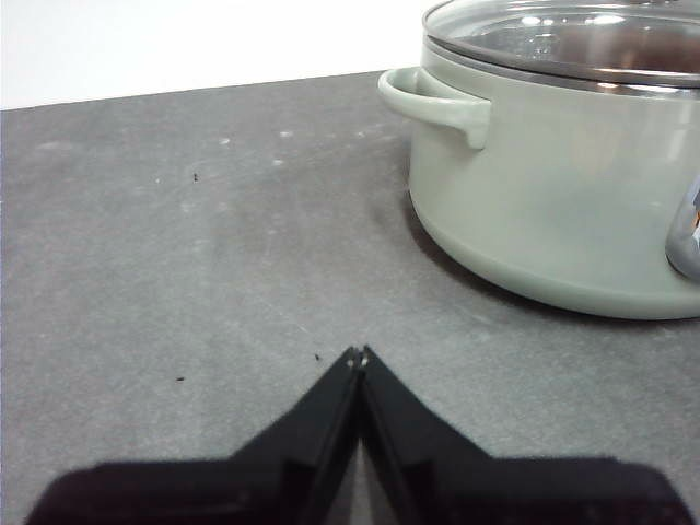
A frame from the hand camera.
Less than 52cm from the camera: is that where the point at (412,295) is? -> yes
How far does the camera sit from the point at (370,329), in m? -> 0.288m from the camera.
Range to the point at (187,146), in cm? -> Estimated at 51.6cm.
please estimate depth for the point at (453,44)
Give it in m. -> Its depth is about 0.253m.
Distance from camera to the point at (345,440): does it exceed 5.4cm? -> yes
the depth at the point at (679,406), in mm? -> I'd say 238mm.
